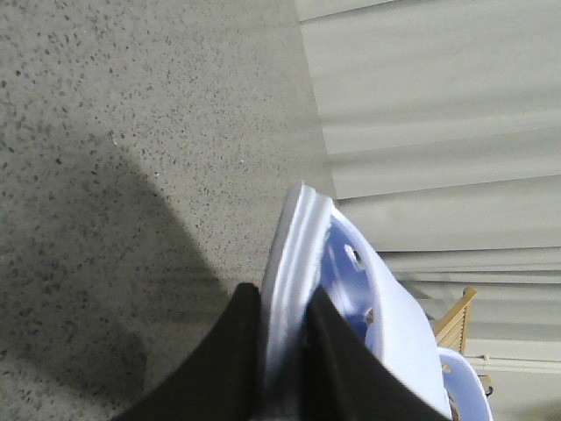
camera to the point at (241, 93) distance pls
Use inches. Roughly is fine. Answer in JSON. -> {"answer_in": 15}
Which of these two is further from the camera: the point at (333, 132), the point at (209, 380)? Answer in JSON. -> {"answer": "point at (333, 132)"}
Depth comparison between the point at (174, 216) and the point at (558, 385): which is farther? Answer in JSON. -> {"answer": "point at (558, 385)"}
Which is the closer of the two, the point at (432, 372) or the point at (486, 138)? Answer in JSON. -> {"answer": "point at (432, 372)"}
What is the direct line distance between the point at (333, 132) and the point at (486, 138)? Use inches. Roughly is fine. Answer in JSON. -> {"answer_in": 10}
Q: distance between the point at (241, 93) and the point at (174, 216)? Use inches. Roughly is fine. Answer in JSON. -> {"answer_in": 6}
